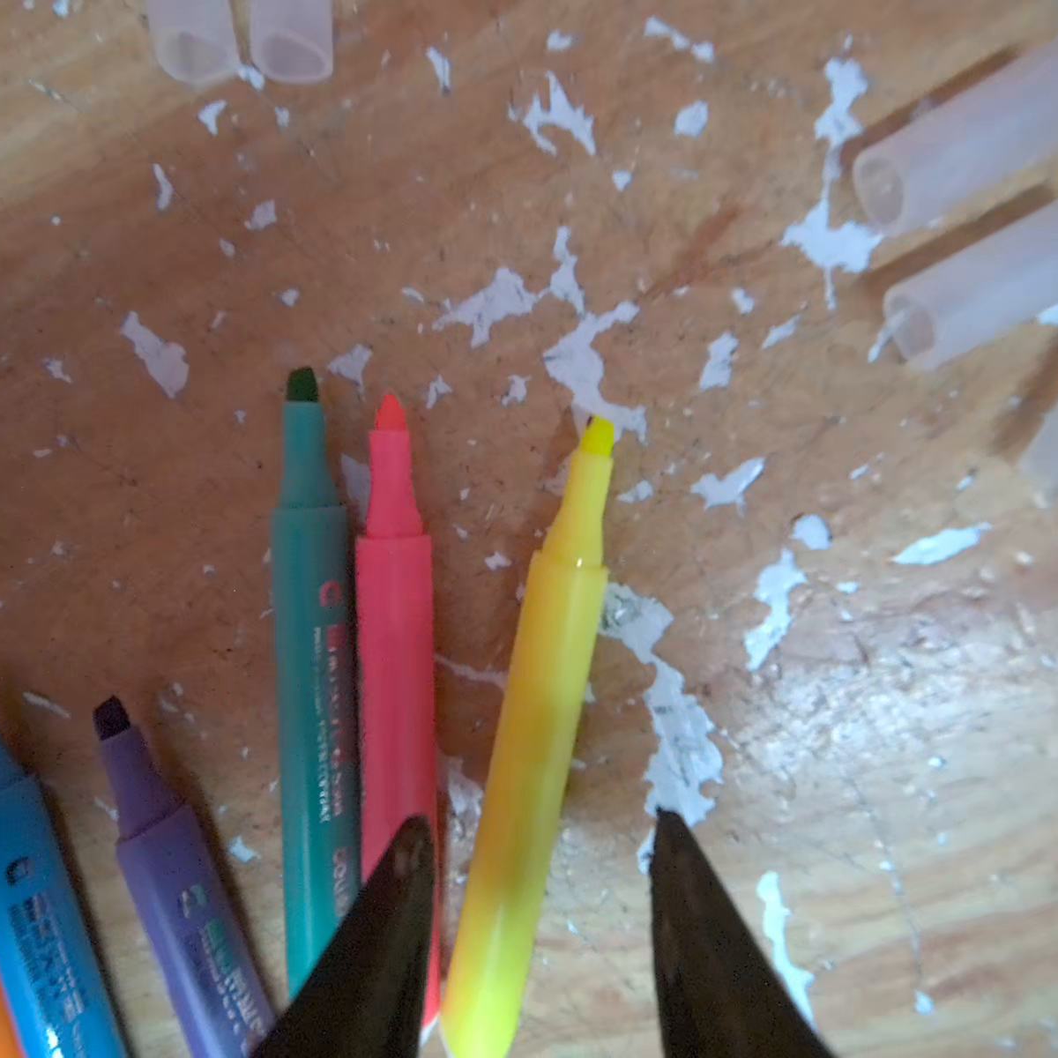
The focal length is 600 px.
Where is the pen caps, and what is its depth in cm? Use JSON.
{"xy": [1023, 271], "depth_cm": 10.2}
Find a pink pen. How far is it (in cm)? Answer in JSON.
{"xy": [398, 641], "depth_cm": 11.6}
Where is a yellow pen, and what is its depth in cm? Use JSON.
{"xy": [557, 659], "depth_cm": 11.2}
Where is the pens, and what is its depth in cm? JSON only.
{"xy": [309, 696], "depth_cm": 11.8}
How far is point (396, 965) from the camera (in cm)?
7.1
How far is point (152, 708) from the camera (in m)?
0.136
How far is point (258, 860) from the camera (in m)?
0.136
